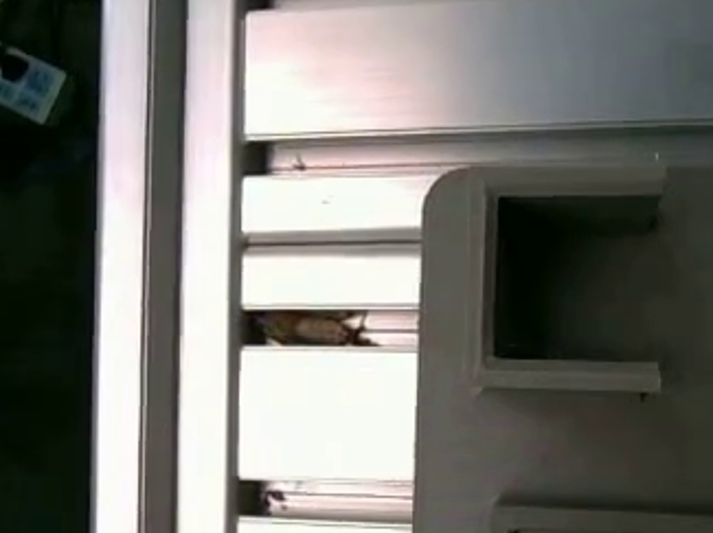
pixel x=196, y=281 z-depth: 0.209 meters
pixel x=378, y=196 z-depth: 0.198 meters
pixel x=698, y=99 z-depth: 0.178 meters
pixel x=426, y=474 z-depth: 0.180 meters
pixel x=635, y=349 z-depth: 0.171 meters
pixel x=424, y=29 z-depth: 0.202 meters
